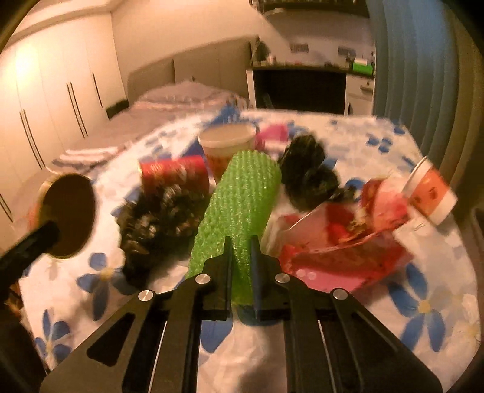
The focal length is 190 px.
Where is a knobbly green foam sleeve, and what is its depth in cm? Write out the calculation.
Location: (242, 199)
Edges: (203, 217), (263, 231)
Span in the image = sqrt((263 - 203)^2 + (231 - 217)^2) = 62 px
True span ≈ 4.3 cm
Distance from the camera = focal length * true span / span in the image = 190 * 4.3 / 62 = 13.2 cm
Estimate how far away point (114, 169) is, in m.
0.380
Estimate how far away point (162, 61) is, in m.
1.585
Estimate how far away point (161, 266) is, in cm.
17.3
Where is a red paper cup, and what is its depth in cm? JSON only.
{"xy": [187, 172], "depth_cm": 21.3}
